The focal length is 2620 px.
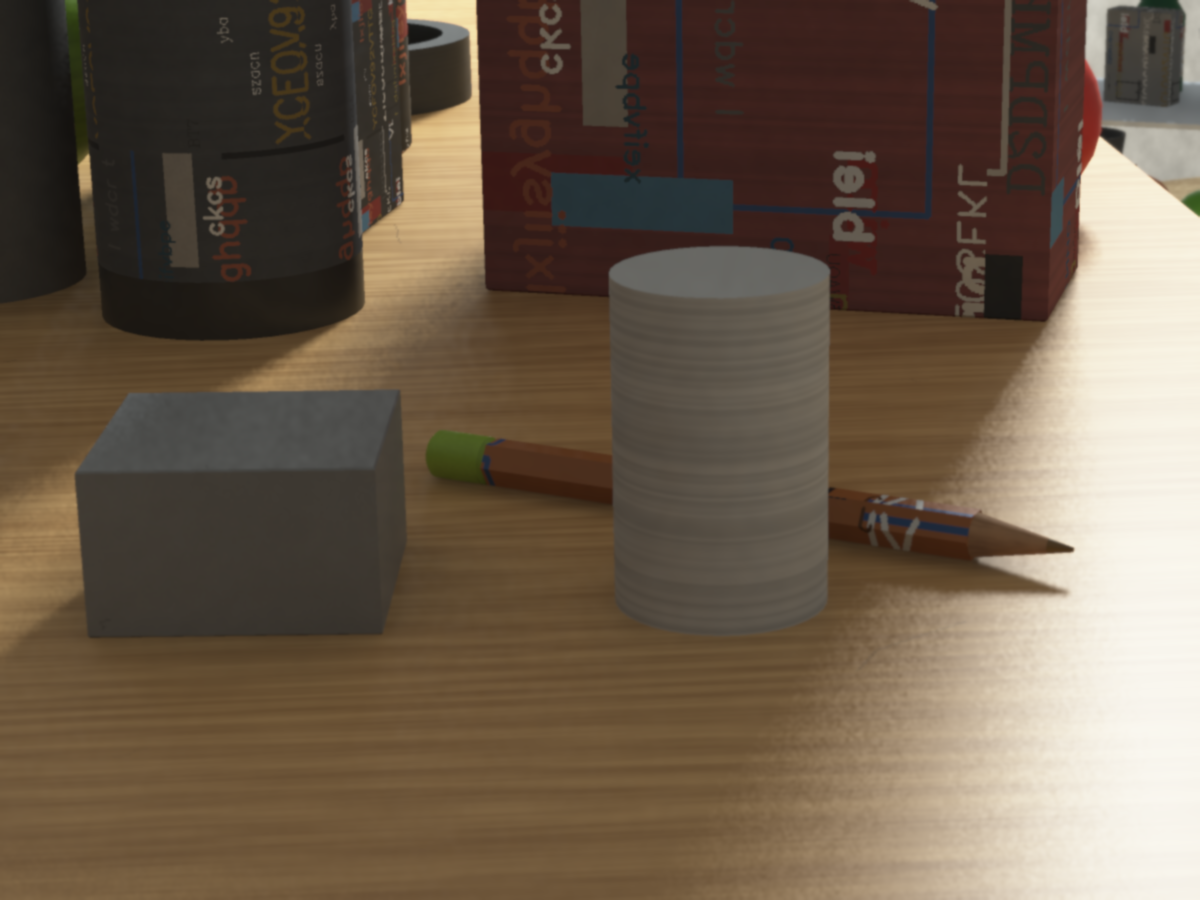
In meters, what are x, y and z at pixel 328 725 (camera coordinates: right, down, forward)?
(-0.044, 0.045, 0.425)

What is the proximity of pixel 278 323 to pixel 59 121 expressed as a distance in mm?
96

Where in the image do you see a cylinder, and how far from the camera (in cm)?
[720,438], 44.8 cm

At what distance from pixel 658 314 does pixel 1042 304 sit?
236 mm

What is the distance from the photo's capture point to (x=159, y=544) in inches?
18.03

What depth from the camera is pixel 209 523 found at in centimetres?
45.7

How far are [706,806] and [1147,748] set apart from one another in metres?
0.07

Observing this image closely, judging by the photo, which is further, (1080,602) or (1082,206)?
(1082,206)

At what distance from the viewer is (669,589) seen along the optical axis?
459 mm

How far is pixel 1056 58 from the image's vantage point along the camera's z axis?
0.64m

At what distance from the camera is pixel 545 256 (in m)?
0.69

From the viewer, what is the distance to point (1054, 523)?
1.682 feet

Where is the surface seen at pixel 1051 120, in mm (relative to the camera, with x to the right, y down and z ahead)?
(111, -81, 644)

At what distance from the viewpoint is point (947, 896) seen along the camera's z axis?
36.3cm

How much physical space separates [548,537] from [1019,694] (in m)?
0.11

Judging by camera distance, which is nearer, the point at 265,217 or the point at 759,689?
the point at 759,689

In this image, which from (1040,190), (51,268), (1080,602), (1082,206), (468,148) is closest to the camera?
(1080,602)

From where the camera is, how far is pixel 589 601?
0.48 m
